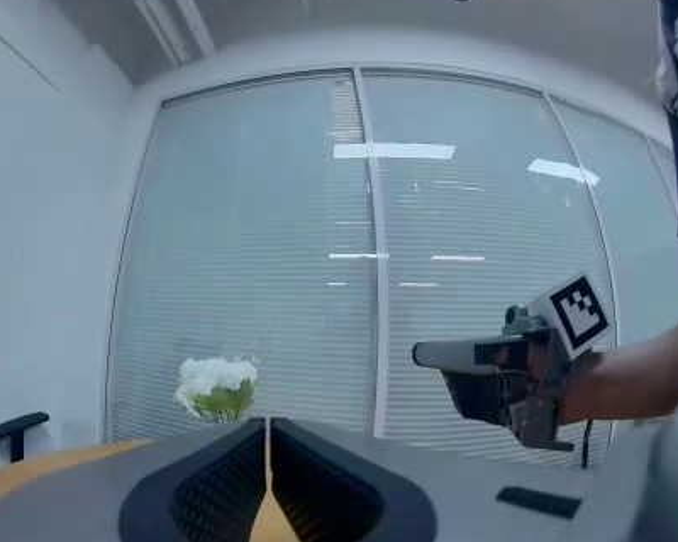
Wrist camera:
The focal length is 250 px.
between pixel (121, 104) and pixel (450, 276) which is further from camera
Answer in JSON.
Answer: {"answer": "pixel (121, 104)"}
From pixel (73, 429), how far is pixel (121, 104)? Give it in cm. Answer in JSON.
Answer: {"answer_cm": 186.0}
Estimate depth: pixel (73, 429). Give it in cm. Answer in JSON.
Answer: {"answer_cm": 60.0}
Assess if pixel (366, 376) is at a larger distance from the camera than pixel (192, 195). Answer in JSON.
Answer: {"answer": false}
